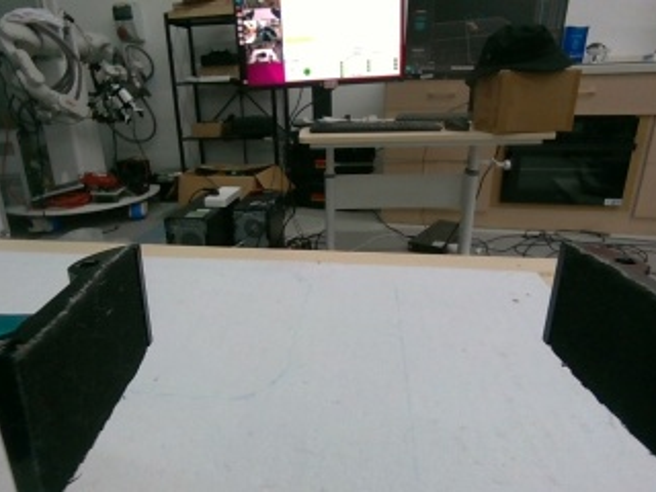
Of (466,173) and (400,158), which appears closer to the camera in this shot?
(466,173)

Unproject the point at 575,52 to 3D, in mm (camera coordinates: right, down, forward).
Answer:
(1286, -1014, 2404)

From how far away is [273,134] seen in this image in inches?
118.13

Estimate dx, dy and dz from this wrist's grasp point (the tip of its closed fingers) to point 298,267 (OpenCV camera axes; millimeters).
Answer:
(-30, 12, 307)

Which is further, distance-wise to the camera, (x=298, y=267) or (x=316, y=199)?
(x=316, y=199)

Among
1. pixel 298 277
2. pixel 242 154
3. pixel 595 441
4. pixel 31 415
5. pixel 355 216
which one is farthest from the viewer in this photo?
pixel 242 154

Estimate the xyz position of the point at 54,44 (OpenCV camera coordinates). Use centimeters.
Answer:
(-156.7, -115.7, 242.8)

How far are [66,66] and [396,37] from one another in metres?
2.027

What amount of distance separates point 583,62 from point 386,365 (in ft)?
9.194

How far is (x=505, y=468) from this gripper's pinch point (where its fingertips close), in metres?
0.150

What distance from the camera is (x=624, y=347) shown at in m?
0.083

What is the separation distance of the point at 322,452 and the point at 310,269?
22.0 centimetres

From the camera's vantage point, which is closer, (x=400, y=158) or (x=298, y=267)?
(x=298, y=267)

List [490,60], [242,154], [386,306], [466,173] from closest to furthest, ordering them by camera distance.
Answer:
[386,306]
[490,60]
[466,173]
[242,154]

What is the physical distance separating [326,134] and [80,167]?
2017mm

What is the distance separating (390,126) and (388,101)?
3.415 ft

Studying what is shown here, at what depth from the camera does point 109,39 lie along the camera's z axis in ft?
9.595

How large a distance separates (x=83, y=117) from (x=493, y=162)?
93.35 inches

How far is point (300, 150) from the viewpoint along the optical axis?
9.166 feet

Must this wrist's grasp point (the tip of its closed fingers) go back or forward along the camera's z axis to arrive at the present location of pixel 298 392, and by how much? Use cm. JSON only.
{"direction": "forward", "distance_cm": 13.7}

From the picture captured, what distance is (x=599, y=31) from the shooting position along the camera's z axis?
8.309 ft

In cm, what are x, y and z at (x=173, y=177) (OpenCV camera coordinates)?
(-110.8, -49.1, 310.7)

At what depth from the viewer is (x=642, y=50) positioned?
2517mm

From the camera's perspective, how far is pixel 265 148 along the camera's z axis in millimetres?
3180

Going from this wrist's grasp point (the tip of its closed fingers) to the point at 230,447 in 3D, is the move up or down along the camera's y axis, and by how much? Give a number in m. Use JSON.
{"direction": "down", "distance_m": 0.089}

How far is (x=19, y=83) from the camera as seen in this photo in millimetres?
2303

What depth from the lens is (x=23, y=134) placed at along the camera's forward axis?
101.39 inches
